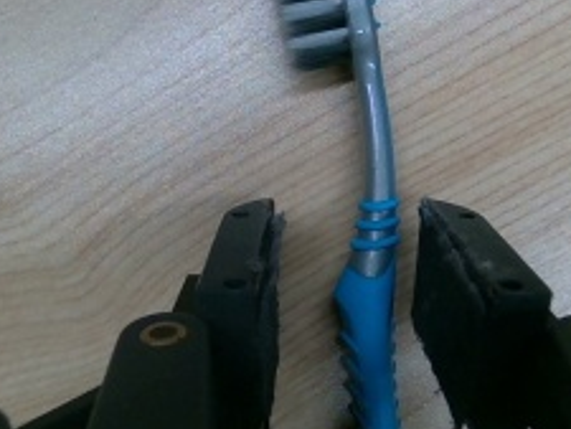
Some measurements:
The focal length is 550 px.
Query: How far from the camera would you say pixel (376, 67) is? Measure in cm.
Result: 10.2 cm
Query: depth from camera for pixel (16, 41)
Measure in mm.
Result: 111 mm
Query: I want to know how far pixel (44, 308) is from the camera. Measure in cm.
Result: 11.1 cm
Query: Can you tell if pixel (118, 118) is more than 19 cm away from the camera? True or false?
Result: false
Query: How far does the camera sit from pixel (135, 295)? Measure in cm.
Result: 11.1 cm
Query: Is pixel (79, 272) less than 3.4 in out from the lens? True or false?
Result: false
